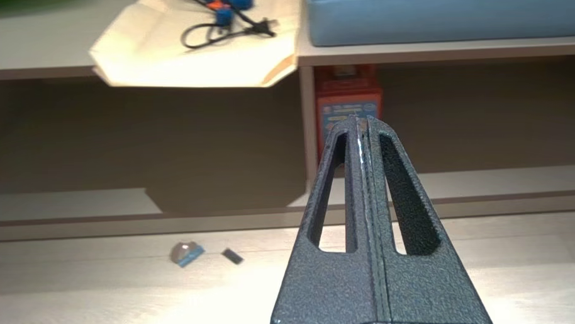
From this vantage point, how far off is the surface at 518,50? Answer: 590 mm
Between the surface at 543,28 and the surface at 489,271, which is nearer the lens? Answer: the surface at 543,28
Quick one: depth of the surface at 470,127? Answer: 971 mm
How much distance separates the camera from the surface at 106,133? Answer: 1061 mm
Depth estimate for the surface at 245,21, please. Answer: 668 mm
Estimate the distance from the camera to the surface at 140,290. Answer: 836 mm
